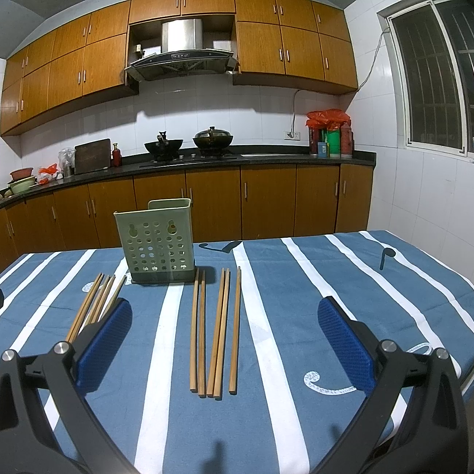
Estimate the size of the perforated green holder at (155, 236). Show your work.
Real span ≈ 15.9 cm
Opposite edges: (152, 200), (156, 283)
Apparent span = √((156 − 152)² + (283 − 200)²) = 83 px
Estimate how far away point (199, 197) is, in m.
1.580
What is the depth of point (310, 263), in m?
0.463
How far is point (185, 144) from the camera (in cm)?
194.7
